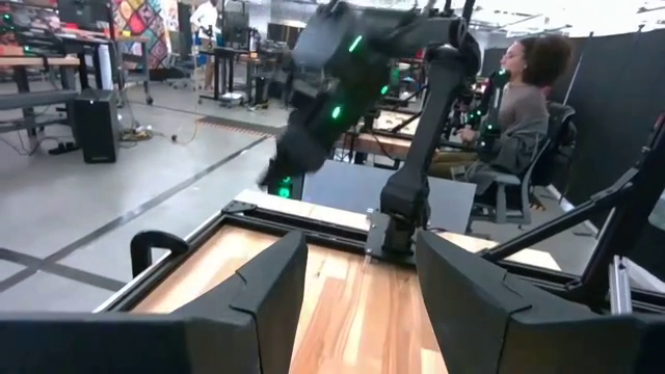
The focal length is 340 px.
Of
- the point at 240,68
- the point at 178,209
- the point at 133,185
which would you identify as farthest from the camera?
the point at 240,68

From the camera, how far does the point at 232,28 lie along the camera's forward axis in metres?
5.146

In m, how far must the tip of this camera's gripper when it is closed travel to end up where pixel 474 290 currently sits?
0.043

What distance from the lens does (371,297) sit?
1.856 feet

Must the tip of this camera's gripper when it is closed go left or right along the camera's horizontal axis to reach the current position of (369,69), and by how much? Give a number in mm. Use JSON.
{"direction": "right", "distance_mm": 27}

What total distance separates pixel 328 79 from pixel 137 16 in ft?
18.648

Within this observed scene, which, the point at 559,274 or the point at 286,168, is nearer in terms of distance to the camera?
the point at 286,168

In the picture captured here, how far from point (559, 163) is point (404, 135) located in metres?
1.010

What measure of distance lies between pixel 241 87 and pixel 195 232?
220.66 inches

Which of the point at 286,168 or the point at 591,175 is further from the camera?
the point at 591,175

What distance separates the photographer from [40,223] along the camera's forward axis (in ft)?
6.896

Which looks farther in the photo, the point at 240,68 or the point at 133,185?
the point at 240,68

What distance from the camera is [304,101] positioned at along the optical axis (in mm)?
378

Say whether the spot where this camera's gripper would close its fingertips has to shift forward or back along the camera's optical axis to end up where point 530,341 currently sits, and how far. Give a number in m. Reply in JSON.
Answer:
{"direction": "back", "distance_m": 0.054}

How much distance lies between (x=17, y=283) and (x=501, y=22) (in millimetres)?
5293

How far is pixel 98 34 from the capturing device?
12.231ft

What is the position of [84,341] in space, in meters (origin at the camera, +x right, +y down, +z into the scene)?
(-0.026, 0.016, 0.034)

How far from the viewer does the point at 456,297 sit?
79 millimetres

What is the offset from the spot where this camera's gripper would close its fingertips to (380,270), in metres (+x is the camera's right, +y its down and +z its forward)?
(0.078, 0.135, 0.533)

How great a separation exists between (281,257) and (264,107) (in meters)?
6.225

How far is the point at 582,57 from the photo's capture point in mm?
3527

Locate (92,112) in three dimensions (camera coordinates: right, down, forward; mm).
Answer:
(-2168, -691, 2985)

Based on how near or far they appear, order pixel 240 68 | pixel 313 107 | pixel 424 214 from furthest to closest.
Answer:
pixel 240 68 > pixel 424 214 > pixel 313 107

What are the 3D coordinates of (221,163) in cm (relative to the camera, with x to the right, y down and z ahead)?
(-117.4, -27.2, 349.4)

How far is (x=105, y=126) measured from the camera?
10.017ft

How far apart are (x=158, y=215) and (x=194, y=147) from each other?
5.404 feet

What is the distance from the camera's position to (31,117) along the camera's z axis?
3204 millimetres
